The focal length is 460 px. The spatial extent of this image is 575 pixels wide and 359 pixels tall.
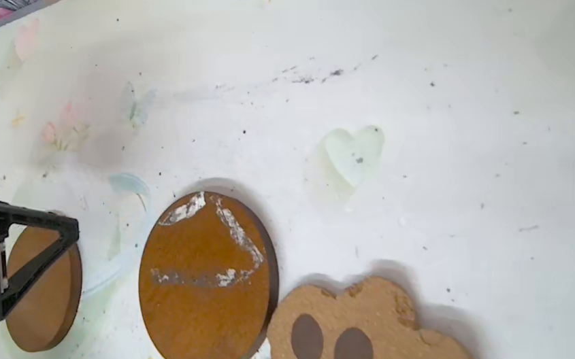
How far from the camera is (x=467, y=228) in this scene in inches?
9.46

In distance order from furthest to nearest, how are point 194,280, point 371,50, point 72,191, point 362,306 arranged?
point 72,191 → point 194,280 → point 371,50 → point 362,306

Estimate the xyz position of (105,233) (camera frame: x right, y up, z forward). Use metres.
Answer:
(-0.151, -0.042, 0.357)

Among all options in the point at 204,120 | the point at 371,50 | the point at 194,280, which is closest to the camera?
the point at 371,50

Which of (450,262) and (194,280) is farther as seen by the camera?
(194,280)

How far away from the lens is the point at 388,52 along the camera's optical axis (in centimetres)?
27.1

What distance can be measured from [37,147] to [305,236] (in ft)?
1.014

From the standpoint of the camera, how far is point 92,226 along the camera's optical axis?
14.45 inches

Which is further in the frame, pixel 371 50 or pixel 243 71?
pixel 243 71

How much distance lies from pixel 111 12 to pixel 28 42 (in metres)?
0.148

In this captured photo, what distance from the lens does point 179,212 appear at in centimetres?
31.1

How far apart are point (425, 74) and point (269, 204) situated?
112 mm

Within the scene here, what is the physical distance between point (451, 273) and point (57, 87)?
384 mm

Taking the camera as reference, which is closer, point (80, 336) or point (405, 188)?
point (405, 188)

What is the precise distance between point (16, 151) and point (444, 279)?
425 mm

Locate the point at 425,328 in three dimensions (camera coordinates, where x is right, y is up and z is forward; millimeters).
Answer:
(62, -66, 242)

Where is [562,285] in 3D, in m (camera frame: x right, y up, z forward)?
(0.110, -0.040, 0.221)

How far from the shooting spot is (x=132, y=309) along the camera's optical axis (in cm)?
32.9

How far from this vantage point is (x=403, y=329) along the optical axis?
237 millimetres

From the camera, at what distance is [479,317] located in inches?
9.15

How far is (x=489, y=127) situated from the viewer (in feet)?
0.796

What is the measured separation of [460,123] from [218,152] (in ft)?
0.490

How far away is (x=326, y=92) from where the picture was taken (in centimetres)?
28.6
